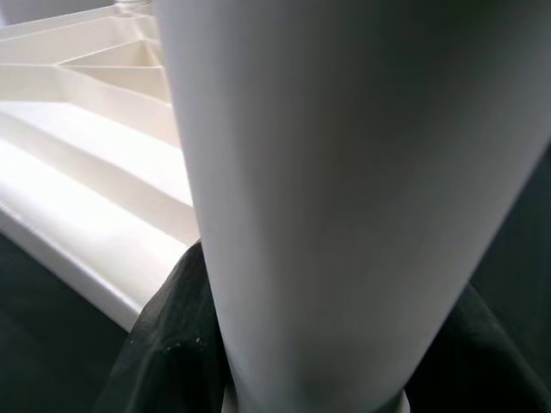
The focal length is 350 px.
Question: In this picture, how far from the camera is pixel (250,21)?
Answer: About 42 mm from the camera.

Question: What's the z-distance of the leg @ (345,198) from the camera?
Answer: About 49 mm from the camera.

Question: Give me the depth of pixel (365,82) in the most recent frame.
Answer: 42 mm from the camera.

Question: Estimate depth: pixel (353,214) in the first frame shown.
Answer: I'd estimate 50 mm.

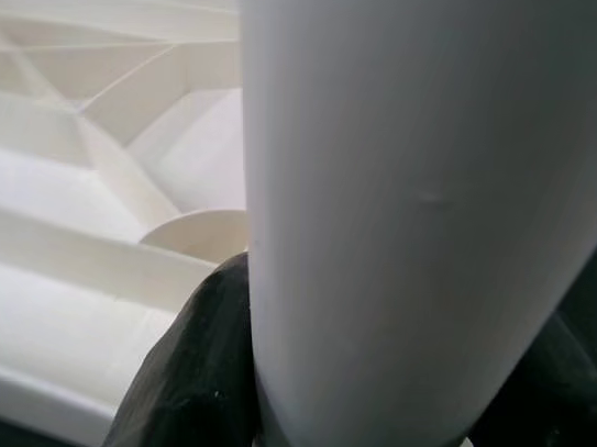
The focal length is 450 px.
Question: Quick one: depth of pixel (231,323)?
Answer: The camera is 63 mm from pixel (231,323).

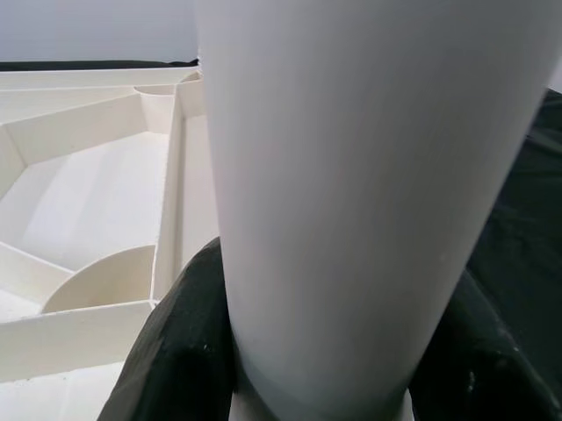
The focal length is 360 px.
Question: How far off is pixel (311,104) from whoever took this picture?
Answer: I'd estimate 46 mm.

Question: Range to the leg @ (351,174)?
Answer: I'd say 49 mm.

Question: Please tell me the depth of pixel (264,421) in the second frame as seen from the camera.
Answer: Roughly 64 mm.

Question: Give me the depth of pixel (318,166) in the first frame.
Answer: Roughly 48 mm.

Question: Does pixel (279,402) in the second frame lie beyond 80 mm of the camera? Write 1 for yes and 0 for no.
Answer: 0

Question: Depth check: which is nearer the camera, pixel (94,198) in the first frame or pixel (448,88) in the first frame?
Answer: Looks like pixel (448,88) in the first frame.

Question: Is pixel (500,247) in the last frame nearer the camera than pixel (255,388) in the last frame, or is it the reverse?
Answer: Should be pixel (255,388) in the last frame.

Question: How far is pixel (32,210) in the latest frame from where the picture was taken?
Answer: The camera is 251 mm from pixel (32,210) in the latest frame.

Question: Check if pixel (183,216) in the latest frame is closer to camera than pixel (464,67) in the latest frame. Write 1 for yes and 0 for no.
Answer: 0

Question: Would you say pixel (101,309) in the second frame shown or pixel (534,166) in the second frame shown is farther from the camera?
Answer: My answer is pixel (101,309) in the second frame shown.

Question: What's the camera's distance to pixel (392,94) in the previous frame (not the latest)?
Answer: About 45 mm from the camera.

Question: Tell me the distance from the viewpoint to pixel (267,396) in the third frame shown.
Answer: Maybe 60 mm.

